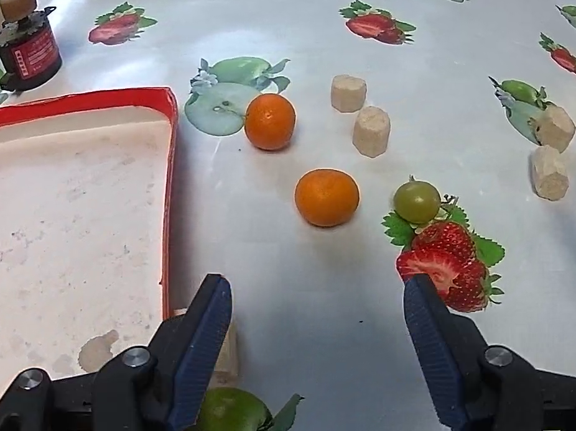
estimated width of the small orange at pixel (327, 195): 4 cm.
the small orange at pixel (327, 195) vs the dark jar at pixel (26, 46) farther: The dark jar.
